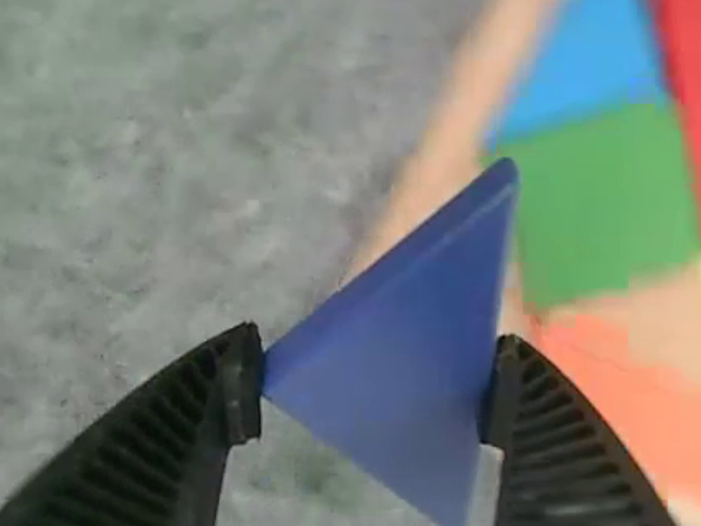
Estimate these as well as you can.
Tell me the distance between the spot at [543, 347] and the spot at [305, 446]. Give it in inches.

Approximately 2.8 in

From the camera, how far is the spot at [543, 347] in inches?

Approximately 7.0 in

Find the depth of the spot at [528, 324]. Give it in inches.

Approximately 6.8 in

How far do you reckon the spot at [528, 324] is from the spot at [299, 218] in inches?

Approximately 2.2 in

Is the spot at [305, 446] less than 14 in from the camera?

Yes

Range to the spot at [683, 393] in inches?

Approximately 7.3 in

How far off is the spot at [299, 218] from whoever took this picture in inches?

Approximately 6.6 in

